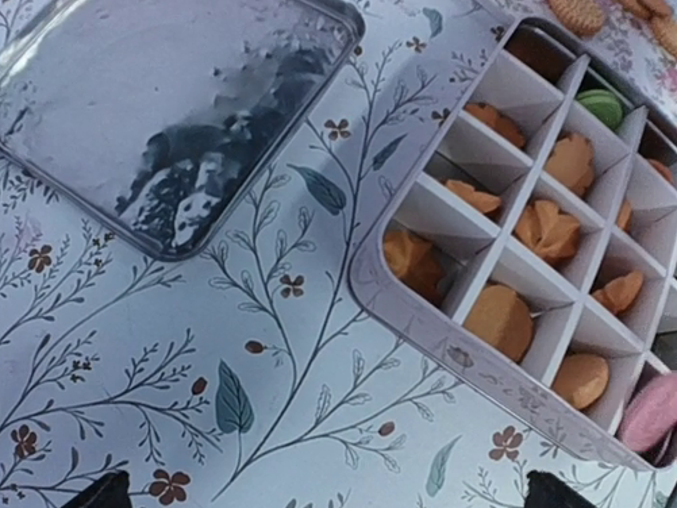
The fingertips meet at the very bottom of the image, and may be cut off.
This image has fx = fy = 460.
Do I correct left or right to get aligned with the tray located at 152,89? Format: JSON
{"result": "left"}
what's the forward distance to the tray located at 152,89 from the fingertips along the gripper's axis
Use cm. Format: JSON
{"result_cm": 18.1}
